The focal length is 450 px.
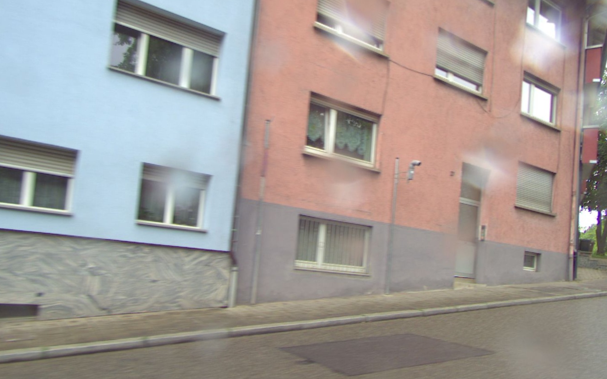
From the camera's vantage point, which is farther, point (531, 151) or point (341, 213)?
point (531, 151)

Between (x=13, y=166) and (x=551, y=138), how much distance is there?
51.5 feet

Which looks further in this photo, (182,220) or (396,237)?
(396,237)

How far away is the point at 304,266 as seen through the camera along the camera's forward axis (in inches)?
388

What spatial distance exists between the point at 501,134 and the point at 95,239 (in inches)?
473

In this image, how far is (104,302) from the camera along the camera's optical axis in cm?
737

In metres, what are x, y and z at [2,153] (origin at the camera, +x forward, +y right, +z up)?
(6.84, -4.74, 0.55)

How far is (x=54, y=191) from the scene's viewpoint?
735 cm

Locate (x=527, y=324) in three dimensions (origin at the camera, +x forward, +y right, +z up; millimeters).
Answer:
(7973, 3823, -2234)

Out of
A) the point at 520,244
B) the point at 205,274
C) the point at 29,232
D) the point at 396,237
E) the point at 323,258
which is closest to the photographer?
the point at 29,232

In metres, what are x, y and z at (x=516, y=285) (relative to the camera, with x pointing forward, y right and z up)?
(12.94, 5.87, -2.58)

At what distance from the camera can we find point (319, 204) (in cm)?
1018

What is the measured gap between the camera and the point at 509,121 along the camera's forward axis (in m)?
14.6

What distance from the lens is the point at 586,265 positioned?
753 inches

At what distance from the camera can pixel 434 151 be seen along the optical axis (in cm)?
1248

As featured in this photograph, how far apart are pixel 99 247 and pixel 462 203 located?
411 inches

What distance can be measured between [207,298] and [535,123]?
483 inches

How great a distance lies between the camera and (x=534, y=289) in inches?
483

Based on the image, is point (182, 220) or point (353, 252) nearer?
point (182, 220)

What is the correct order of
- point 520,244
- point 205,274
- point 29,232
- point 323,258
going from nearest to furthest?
point 29,232 → point 205,274 → point 323,258 → point 520,244

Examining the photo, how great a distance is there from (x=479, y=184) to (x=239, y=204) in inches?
321

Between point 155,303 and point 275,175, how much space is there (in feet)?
11.6

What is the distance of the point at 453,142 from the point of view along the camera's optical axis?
13016mm
